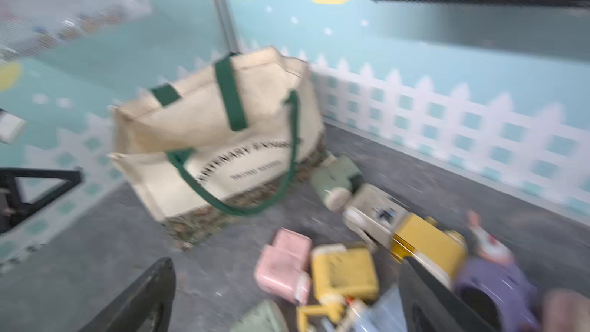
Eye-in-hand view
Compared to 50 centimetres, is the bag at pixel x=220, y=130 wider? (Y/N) N
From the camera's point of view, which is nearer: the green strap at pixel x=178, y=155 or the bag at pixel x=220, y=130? the green strap
